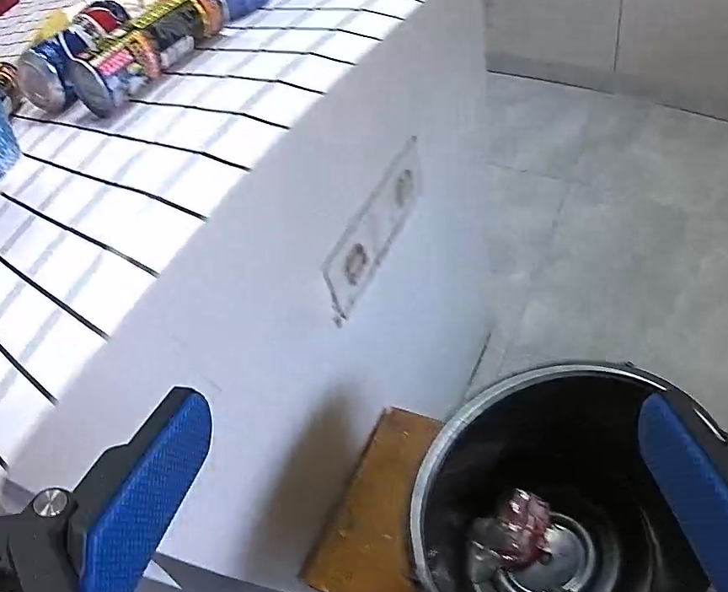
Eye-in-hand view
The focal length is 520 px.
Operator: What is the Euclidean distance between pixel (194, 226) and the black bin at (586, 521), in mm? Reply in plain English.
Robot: The estimated distance from the black bin at (586, 521) to pixel (194, 226) is 504 millimeters.
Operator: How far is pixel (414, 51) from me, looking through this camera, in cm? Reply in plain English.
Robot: The depth of pixel (414, 51) is 40.9 centimeters.
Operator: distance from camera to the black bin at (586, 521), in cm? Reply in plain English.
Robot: The camera is separated from the black bin at (586, 521) by 50.2 centimeters.
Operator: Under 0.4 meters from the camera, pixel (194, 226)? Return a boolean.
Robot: True
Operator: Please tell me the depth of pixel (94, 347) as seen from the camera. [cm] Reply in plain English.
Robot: The distance between the lens and pixel (94, 347) is 20.8 centimeters.
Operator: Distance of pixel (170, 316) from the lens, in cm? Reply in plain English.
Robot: In this image, the depth of pixel (170, 316) is roughly 25.1 centimeters.
